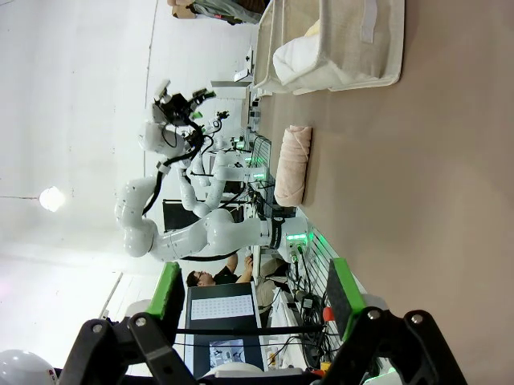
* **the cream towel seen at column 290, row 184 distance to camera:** 75.4 centimetres
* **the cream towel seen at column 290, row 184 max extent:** 21.1 centimetres
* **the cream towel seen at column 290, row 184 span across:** 7.6 centimetres
